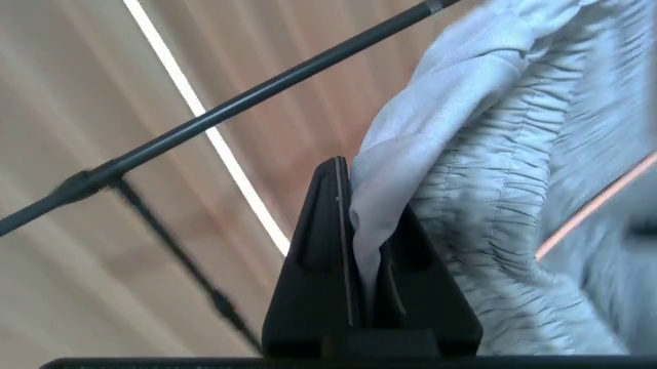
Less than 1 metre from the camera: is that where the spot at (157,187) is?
yes
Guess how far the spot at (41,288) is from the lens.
Measured from the camera, the spot at (41,288) is 0.800 metres away.
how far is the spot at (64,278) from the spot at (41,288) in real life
Taking depth into account, the spot at (41,288) and the spot at (64,278) are 0.049 metres apart.
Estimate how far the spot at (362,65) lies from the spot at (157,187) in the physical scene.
As the crow flies, the spot at (157,187) to the spot at (362,65) is 0.554 metres.
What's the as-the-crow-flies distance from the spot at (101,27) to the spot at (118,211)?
The distance of the spot at (101,27) from the spot at (118,211) is about 0.393 metres.
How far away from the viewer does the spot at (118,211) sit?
The distance from the camera to the spot at (118,211) is 0.777 metres.
